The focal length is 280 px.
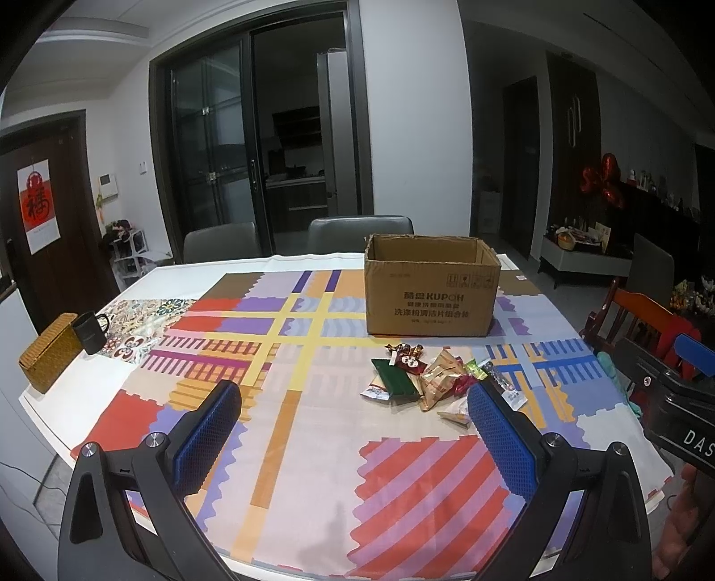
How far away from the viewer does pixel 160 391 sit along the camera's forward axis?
392 millimetres

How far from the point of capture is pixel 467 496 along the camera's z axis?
0.774 ft

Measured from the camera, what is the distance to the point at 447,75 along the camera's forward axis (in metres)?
1.07

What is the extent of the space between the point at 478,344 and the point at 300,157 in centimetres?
375.1

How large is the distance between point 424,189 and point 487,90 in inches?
109.24

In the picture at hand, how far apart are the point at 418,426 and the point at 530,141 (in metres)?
3.20

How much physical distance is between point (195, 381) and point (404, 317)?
0.40 metres

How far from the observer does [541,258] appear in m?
2.24

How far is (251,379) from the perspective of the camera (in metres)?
0.43

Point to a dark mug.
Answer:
(91, 333)

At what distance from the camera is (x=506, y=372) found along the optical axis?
396 mm

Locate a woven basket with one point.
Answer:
(48, 357)

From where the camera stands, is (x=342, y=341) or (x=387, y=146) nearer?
(x=342, y=341)

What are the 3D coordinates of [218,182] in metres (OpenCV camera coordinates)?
(-0.942, -0.847, 1.614)

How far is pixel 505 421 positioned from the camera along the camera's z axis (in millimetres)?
75

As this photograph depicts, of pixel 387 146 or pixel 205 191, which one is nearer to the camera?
pixel 387 146

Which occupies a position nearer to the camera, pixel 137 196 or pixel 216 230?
pixel 216 230

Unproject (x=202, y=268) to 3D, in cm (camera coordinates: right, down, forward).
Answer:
(-56.8, -13.1, 91.5)

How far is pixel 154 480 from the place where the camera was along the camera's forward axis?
0.05 meters
